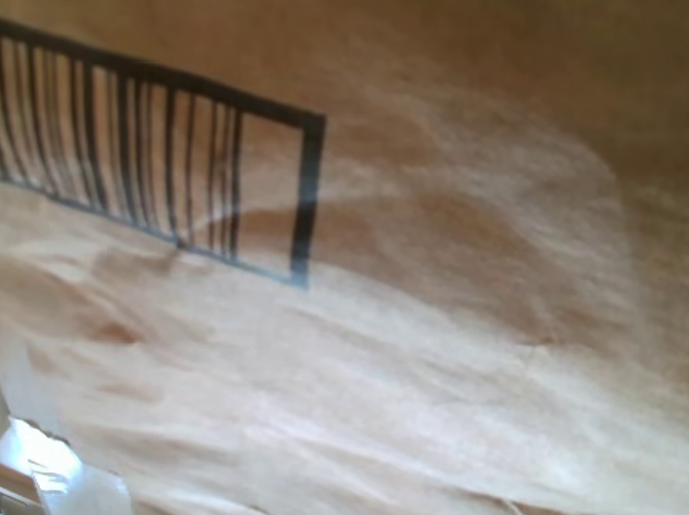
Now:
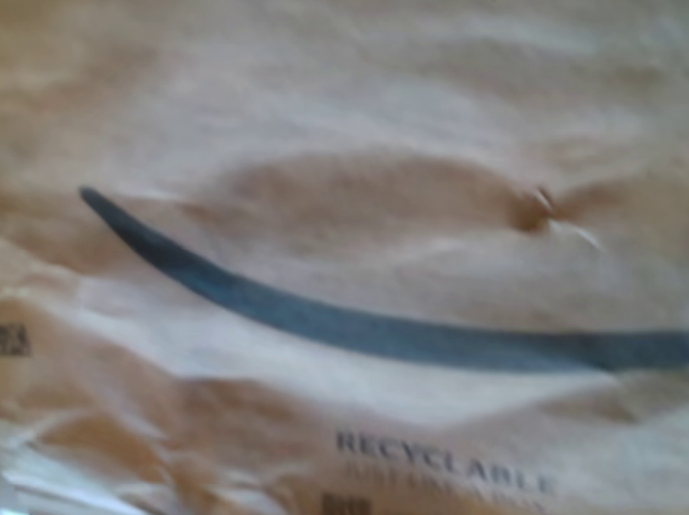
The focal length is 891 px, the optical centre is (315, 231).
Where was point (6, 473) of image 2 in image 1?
out of view
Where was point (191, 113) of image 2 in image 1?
out of view
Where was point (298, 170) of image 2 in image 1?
out of view
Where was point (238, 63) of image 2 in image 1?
out of view
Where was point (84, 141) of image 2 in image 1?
out of view
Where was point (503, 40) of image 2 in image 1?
out of view
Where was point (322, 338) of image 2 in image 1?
out of view
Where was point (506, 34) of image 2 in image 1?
out of view
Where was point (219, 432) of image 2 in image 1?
out of view
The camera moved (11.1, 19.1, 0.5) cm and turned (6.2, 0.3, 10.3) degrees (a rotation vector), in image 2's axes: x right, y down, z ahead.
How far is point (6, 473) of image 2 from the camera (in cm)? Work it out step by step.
Match in image 1: out of view, so can't triangulate
Depth by eye ≈ 45.2 cm
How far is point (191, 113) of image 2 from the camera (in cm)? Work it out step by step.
Match in image 1: out of view, so can't triangulate
Depth by eye ≈ 27.7 cm
